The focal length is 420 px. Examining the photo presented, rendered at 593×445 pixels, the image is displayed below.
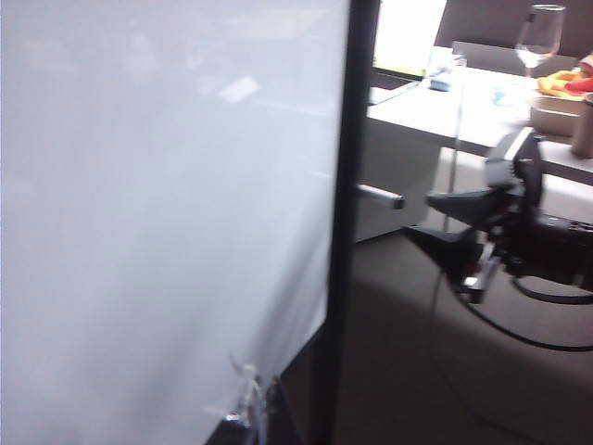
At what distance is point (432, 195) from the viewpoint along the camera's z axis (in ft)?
1.551

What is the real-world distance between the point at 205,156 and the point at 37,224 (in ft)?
0.337

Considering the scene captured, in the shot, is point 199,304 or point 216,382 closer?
point 199,304

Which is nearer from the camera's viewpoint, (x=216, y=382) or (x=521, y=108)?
(x=216, y=382)

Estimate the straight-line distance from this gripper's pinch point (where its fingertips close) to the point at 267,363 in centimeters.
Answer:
35.4

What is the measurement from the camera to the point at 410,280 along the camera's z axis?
1.625 metres

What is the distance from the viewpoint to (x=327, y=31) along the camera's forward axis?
1.106ft

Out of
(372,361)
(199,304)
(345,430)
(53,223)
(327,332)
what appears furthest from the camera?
(372,361)

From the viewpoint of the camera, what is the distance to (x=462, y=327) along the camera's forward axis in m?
1.425

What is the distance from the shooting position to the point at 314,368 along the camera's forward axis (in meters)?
0.635

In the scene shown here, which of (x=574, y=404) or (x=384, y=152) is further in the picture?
(x=384, y=152)

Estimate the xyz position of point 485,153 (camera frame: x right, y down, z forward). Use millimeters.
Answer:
(348, -135, 814)

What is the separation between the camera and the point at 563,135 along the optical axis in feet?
2.741

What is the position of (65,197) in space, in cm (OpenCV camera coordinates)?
(-10.7, -1.1, 18.9)

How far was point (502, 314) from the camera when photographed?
1.471 meters

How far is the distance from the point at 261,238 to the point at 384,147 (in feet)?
4.166

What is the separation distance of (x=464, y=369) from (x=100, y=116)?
4.372 ft

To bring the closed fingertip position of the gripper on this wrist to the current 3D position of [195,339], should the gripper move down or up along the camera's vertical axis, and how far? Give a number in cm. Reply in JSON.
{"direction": "down", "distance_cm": 4.7}

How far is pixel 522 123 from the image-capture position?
0.898m

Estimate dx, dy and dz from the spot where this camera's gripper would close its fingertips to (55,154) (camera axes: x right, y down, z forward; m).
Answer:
(-0.096, -0.067, 0.084)

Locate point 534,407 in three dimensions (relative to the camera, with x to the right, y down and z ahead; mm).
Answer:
(645, 516, 1185)

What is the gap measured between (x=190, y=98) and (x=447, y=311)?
1423 mm

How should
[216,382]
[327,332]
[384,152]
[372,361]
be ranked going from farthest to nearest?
[384,152] > [372,361] > [327,332] > [216,382]

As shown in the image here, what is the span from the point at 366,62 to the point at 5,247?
12.56 inches

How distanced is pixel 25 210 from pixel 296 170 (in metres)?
0.222

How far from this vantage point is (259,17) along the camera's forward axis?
0.263m

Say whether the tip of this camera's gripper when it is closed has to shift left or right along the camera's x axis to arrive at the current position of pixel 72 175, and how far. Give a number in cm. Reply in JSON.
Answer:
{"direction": "left", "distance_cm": 9.4}
